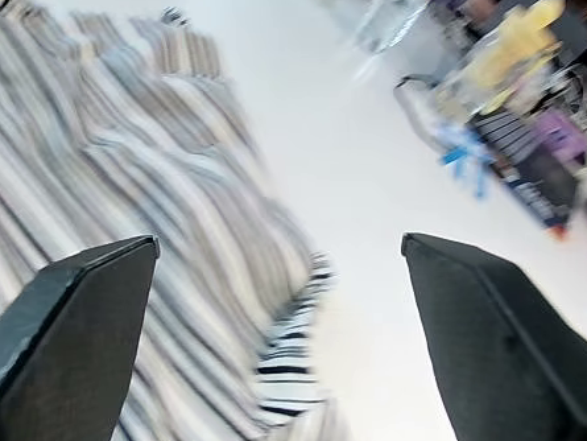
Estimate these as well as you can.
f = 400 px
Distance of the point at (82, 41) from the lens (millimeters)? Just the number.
257
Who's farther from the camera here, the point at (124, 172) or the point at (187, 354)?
point at (124, 172)
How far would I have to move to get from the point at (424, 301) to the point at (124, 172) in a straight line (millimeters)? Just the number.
178
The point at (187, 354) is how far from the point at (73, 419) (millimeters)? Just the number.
115
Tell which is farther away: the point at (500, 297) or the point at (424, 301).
point at (424, 301)
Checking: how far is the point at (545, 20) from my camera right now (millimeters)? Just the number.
528
